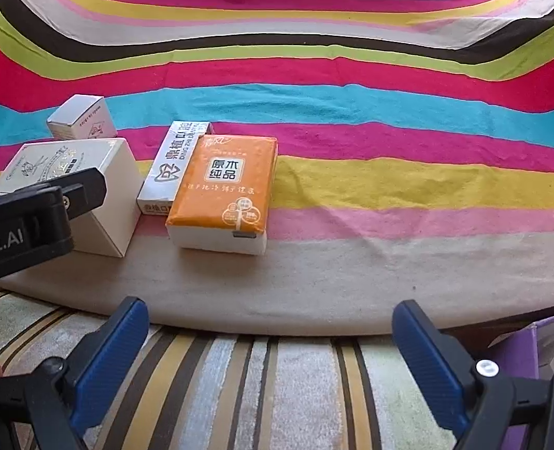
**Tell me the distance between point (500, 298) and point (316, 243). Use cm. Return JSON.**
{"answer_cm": 12.0}

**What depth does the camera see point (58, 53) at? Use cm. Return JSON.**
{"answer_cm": 33.2}

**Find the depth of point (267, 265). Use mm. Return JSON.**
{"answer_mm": 174}

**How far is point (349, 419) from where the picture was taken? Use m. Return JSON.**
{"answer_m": 0.107}

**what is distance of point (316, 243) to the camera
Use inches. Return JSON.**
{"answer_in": 7.1}

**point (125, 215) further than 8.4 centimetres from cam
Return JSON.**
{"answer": true}

